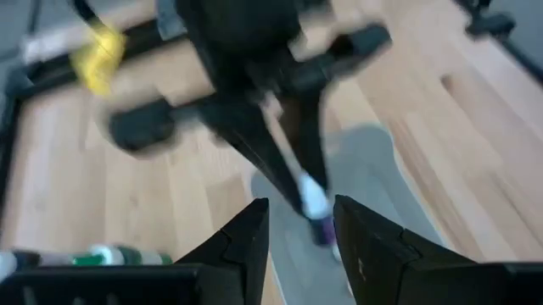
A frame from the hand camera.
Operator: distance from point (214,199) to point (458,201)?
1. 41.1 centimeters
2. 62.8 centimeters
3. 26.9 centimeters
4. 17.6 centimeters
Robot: 3
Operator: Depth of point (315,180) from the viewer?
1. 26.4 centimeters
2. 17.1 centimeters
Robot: 2
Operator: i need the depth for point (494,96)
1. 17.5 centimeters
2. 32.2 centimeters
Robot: 2
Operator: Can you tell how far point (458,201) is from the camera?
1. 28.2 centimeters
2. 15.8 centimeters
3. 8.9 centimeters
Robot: 1
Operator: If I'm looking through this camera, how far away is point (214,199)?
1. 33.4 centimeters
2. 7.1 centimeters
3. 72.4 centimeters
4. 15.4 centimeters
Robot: 1
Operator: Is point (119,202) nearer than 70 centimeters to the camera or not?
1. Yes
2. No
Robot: 1
